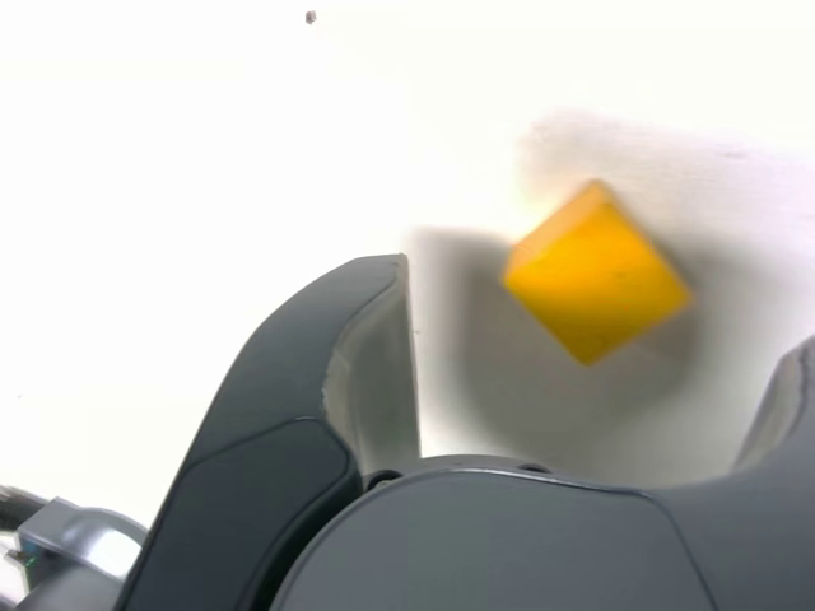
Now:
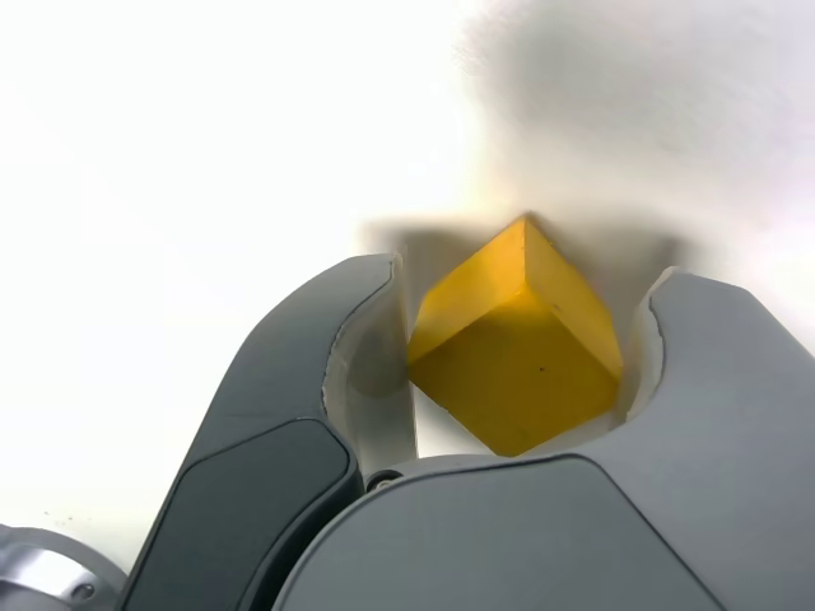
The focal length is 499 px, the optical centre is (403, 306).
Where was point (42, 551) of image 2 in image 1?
[108, 530]
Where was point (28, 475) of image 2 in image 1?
[110, 450]
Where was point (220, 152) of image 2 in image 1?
[348, 148]
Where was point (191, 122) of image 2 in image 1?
[328, 123]
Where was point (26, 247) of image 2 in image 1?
[163, 228]
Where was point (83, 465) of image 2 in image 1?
[164, 441]
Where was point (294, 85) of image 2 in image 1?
[419, 95]
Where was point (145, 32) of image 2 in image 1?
[304, 52]
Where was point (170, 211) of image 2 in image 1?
[295, 198]
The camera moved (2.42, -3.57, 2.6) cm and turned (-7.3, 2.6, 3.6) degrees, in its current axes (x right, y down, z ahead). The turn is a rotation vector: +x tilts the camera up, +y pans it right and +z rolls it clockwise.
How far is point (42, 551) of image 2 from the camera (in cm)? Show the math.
Match in image 1: (108, 530)
Lens distortion: small
Corrected for the turn = (108, 530) rotated by (7.3, -2.6, -3.6) degrees = (105, 480)
Disparity in y = 480 - 551 = -71 px
Pixels from centre = 480 - 306 = 174 px
Depth = (focal length * move down - pixels from centre * move ahead) / disparity = (499 * (-3.57) - 174 * 2.6) / (-71) = (-1781.43 - 452.4) / (-71) = -2233.83 / (-71) = 31.5 cm
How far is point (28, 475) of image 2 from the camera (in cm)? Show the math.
Match in image 1: (110, 450)
Lens distortion: small
Corrected for the turn = (110, 450) rotated by (7.3, -2.6, -3.6) degrees = (96, 405)
Disparity in y = 405 - 475 = -70 px
Pixels from centre = 405 - 306 = 99 px
Depth = (focal length * move down - pixels from centre * move ahead) / disparity = (499 * (-3.57) - 99 * 2.6) / (-70) = (-1781.43 - 257.4) / (-70) = -2038.83 / (-70) = 29.1 cm
